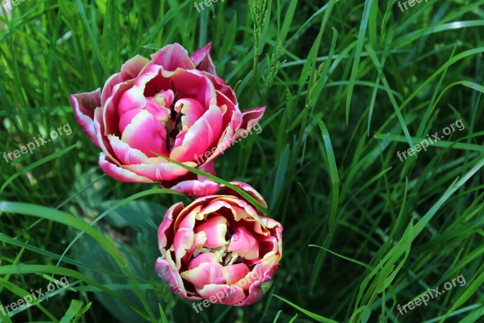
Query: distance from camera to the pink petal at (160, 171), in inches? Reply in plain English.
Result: In camera coordinates, the pink petal at (160, 171) has a depth of 14.7in.
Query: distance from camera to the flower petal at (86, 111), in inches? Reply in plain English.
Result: In camera coordinates, the flower petal at (86, 111) has a depth of 15.9in.
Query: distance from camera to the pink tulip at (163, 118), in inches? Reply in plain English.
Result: In camera coordinates, the pink tulip at (163, 118) has a depth of 15.6in.
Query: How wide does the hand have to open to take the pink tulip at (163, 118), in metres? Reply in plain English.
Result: Side to side, the width of the pink tulip at (163, 118) is about 0.086m.
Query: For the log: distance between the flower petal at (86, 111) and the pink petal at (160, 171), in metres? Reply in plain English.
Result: The actual distance between the flower petal at (86, 111) and the pink petal at (160, 171) is close to 0.057m.
